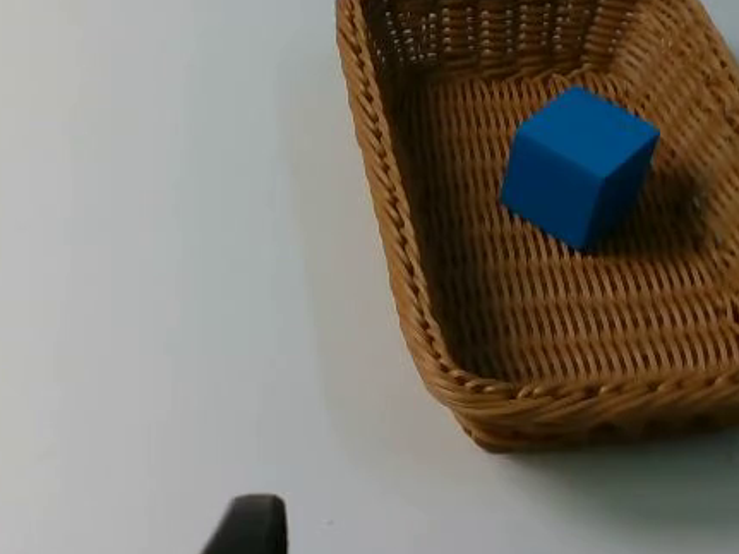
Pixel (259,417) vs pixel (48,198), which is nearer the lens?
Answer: pixel (259,417)
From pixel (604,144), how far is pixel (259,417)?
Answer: 208mm
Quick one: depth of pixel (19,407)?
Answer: 467mm
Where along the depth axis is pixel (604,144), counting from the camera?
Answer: 507mm
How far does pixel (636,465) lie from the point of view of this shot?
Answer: 467mm
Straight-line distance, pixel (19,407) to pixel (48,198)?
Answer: 132mm
